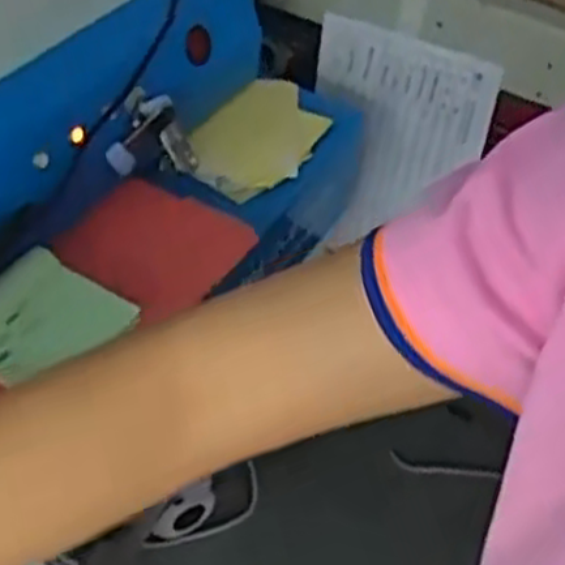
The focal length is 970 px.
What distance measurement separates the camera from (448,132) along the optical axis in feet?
2.384

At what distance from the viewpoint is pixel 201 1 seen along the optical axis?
62.9 centimetres

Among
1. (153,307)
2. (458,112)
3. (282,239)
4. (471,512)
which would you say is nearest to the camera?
(153,307)

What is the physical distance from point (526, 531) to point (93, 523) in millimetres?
159

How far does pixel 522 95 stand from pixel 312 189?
0.554 feet

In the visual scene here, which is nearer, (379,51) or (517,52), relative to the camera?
(517,52)

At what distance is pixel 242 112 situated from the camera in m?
0.683

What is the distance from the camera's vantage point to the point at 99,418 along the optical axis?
1.111 feet

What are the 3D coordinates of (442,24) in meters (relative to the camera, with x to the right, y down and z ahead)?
(0.114, -0.183, 0.675)

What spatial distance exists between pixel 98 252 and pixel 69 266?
0.019 metres

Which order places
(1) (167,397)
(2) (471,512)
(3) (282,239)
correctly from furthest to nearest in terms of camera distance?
1. (2) (471,512)
2. (3) (282,239)
3. (1) (167,397)

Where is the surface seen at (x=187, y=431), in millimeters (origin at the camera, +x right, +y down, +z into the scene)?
(-34, 53, 349)

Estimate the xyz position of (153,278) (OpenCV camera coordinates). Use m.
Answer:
(-0.074, -0.002, 0.552)

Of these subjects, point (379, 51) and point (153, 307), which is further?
point (379, 51)

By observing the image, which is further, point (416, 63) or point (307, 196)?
point (416, 63)

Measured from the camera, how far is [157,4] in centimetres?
62.2

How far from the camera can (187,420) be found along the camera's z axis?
347 mm

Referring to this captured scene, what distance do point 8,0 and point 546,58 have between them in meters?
0.364

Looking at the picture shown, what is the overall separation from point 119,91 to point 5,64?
0.082 meters

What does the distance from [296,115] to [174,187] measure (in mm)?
127

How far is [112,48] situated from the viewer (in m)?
0.583

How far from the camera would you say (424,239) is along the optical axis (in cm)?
30.0

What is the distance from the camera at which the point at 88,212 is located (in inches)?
22.39
